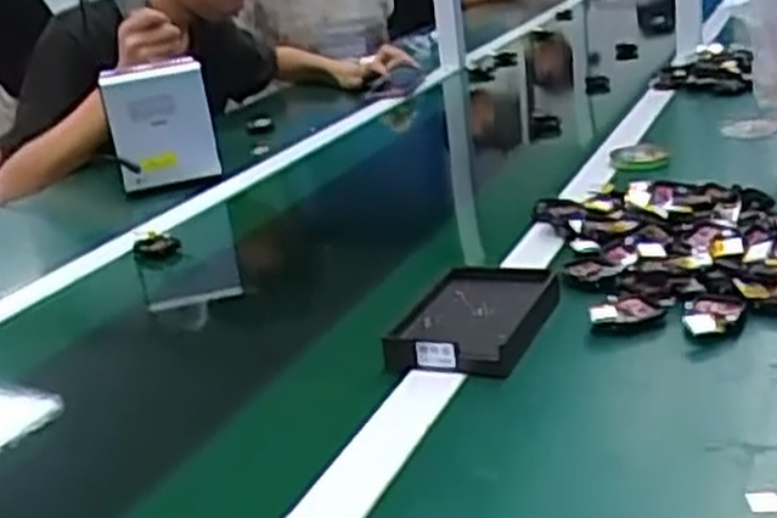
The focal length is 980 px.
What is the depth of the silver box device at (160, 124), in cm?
123.4
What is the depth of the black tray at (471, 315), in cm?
71.1
